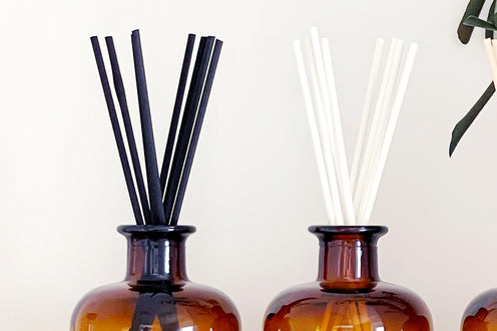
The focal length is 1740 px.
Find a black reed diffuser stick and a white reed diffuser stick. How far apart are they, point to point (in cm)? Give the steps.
Black reed diffuser stick: at (149, 210), depth ≈ 86.9 cm
White reed diffuser stick: at (372, 131), depth ≈ 86.4 cm
Gap in the image plane ≈ 11.8 cm
Depth gap = 86.9 − 86.4 = 0.5 cm
Total distance = √(gap in the image plane² + depth gap²) = √(11.8² + 0.5²) = 11.8 cm
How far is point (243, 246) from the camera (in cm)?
97.3
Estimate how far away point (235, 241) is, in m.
0.97
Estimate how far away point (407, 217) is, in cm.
97.3
